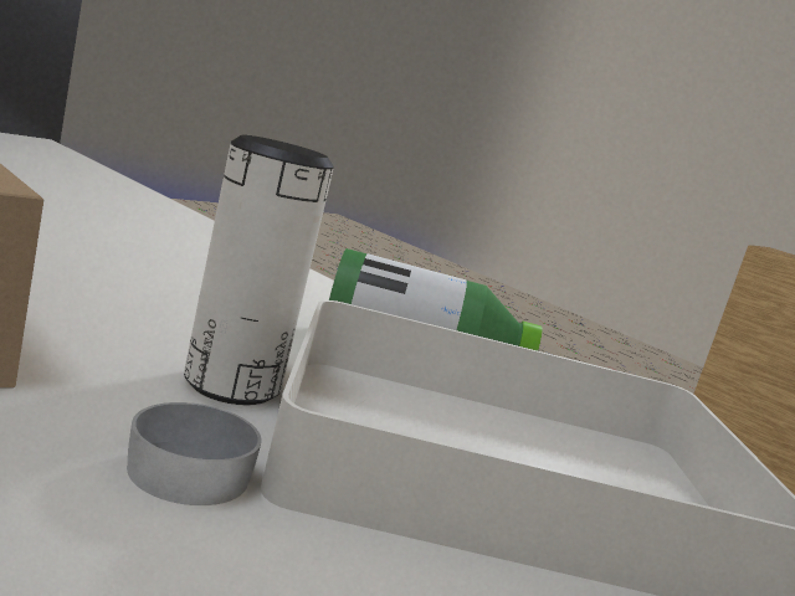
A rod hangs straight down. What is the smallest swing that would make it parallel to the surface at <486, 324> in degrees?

approx. 22 degrees

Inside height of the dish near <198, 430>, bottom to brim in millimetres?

approx. 18 mm

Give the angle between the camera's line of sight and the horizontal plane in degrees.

approx. 14 degrees

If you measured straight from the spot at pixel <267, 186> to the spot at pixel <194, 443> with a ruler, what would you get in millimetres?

approx. 125 mm

